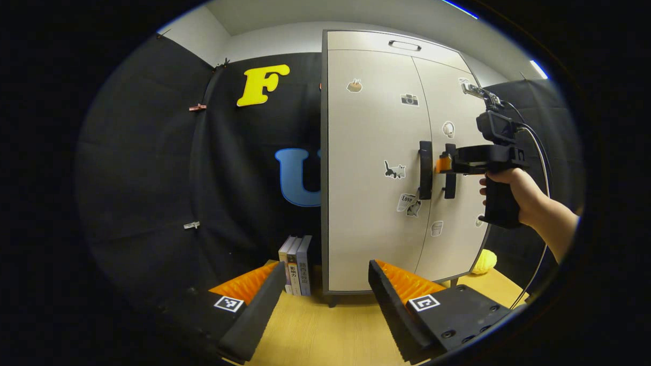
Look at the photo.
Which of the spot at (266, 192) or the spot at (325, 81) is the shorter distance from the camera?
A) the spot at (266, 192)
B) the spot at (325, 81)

B

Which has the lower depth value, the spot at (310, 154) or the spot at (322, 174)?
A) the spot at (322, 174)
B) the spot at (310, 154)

A

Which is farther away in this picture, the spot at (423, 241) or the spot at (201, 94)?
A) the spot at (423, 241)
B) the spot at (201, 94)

B

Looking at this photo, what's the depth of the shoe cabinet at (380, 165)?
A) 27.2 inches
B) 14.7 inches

B

